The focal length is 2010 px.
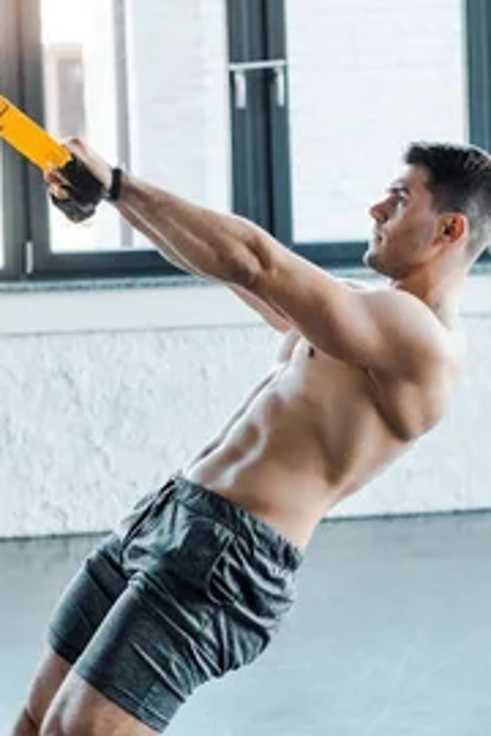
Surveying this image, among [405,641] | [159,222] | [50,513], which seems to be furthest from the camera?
[50,513]

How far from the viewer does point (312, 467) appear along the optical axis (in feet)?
8.67

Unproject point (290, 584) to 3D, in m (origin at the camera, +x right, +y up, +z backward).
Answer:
(0.06, -0.29, -2.68)

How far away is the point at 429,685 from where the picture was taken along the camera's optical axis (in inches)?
181

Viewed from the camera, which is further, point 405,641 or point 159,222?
point 405,641

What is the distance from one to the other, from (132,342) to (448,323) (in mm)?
3999

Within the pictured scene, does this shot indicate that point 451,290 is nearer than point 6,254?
Yes

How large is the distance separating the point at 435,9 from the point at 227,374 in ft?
4.73

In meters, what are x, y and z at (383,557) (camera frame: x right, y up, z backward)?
(0.42, -0.58, -6.14)

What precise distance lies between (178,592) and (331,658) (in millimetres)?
2353

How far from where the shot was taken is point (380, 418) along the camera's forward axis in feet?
8.61

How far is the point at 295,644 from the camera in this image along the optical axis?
198 inches

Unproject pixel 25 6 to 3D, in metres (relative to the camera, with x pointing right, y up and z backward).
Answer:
(-0.73, 1.21, -6.66)

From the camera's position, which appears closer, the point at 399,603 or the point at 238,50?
the point at 399,603

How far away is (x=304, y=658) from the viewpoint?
4.89m

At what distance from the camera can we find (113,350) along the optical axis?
6.66 meters

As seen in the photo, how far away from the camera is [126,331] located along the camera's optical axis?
6663 millimetres

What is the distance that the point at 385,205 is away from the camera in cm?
276

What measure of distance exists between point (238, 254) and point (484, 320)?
14.8 feet

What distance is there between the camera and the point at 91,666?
254 centimetres

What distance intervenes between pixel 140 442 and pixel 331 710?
2.39 m

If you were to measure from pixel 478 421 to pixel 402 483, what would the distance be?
1.10 ft

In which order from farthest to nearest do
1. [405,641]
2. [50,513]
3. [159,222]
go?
1. [50,513]
2. [405,641]
3. [159,222]
